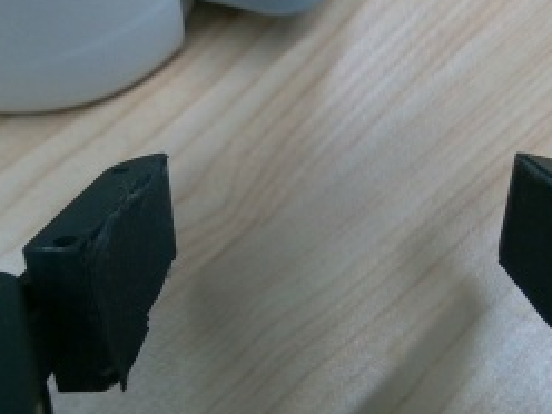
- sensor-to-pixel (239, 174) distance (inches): 4.9
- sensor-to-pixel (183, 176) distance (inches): 4.9
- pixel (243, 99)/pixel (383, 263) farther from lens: pixel (243, 99)
